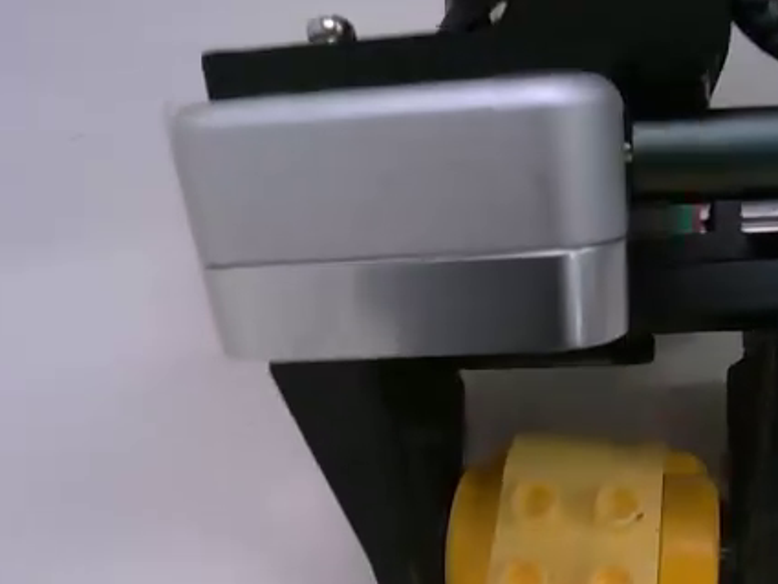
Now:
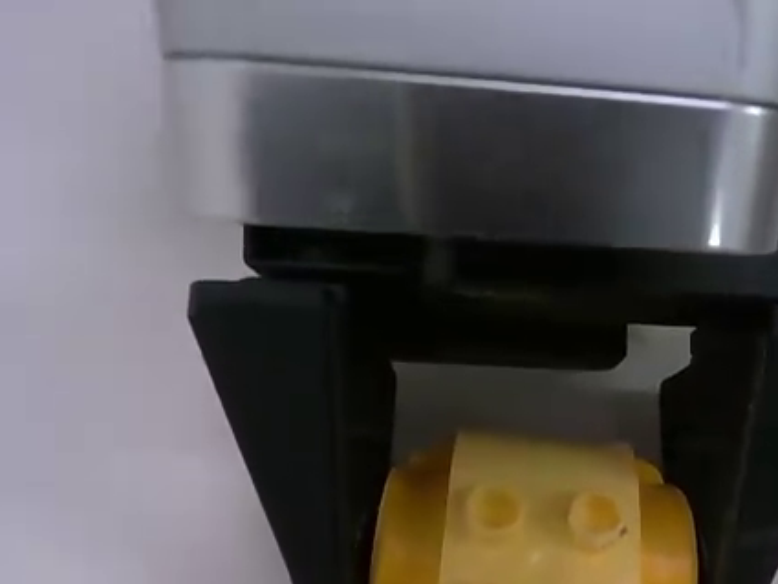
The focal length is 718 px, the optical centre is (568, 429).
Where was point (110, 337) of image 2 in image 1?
hidden
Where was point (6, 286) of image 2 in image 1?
[214, 344]
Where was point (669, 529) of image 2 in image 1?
moved
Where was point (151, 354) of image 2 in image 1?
hidden
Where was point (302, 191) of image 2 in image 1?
moved
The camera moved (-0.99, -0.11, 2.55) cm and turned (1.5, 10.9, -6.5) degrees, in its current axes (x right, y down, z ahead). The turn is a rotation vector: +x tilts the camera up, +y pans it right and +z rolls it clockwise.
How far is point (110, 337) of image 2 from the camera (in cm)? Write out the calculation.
Match in image 1: hidden, so can't triangulate
Depth ≈ 16.4 cm
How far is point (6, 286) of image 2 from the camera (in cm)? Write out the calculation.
Match in image 1: (214, 344)
Lens distortion: too large to triangulate
Depth ≈ 16.7 cm
